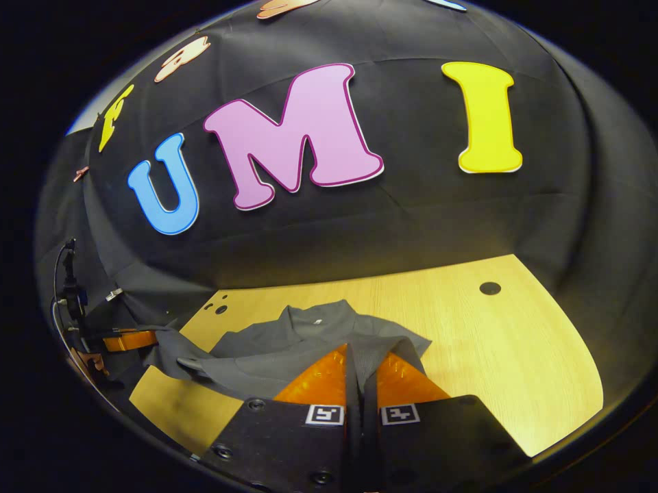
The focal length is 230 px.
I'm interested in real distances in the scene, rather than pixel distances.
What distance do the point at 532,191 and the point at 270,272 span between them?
784 mm

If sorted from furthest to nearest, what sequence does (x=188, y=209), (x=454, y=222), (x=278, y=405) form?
(x=188, y=209)
(x=454, y=222)
(x=278, y=405)

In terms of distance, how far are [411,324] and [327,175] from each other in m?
0.396

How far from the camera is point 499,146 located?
30.4cm

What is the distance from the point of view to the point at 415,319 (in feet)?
1.398

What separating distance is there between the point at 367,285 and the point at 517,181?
505mm

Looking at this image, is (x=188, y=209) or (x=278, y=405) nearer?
(x=278, y=405)

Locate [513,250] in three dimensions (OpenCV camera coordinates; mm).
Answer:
(517, 8, 462)

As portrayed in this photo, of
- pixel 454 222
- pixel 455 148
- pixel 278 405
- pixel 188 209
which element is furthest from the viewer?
pixel 188 209

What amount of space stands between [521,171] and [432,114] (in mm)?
252

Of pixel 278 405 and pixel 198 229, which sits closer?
pixel 278 405

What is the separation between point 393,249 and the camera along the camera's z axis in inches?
21.14

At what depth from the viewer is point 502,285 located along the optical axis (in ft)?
1.321

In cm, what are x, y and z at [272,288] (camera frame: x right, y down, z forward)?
(-19.9, 16.4, 73.5)

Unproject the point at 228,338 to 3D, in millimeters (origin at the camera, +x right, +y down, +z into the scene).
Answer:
(-288, 285, 518)

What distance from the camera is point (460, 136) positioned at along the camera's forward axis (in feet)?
1.048

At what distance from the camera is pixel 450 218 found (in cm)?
44.7

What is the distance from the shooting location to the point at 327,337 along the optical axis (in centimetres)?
44.9

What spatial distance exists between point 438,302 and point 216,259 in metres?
0.656

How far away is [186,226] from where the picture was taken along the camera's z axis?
1.795 ft

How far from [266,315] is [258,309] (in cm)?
5.3

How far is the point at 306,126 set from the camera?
37.0 cm

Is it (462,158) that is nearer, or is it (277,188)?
(462,158)
